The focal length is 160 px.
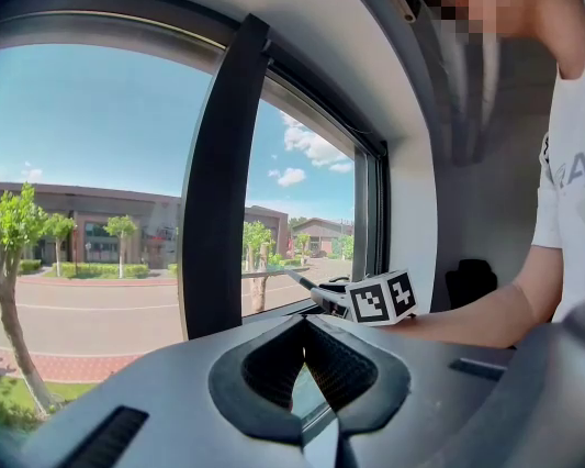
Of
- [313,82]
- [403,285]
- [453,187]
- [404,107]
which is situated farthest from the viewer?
[453,187]

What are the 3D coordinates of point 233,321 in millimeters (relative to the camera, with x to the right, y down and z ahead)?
(-121, 176, 305)

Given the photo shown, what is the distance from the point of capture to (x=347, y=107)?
0.55 m

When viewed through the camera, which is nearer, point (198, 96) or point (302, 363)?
point (302, 363)

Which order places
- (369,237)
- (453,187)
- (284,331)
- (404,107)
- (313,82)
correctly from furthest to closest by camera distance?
(453,187), (369,237), (404,107), (313,82), (284,331)

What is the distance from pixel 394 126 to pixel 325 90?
0.50 metres

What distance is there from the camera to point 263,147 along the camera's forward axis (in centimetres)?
44.1

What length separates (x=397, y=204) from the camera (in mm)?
835

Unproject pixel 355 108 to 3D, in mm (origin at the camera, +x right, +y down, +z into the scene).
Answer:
(287, -593, 637)

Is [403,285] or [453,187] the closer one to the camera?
[403,285]

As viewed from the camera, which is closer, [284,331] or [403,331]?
[284,331]

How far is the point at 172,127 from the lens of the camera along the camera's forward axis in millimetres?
268

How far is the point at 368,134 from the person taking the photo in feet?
2.28

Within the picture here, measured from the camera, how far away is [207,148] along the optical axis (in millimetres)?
252

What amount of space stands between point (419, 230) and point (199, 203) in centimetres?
96.1

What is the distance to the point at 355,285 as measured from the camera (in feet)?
0.74

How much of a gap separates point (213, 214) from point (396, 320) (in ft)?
1.05

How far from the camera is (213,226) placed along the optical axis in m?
0.27

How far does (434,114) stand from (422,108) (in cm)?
45.0

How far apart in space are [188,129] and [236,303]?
37.8cm

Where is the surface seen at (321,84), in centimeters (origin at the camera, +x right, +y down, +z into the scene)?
(9.1, -51.6, 44.9)

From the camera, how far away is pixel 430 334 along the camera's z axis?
7.19 inches

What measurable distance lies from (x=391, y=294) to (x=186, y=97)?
53.8 centimetres
